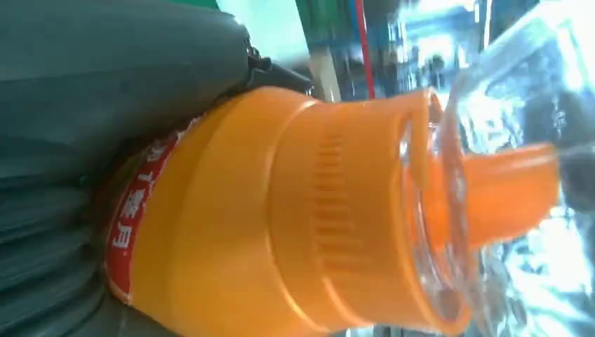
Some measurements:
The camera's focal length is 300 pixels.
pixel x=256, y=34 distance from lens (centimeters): 80.1
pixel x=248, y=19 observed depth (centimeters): 76.2
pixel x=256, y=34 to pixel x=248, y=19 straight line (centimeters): 4.7
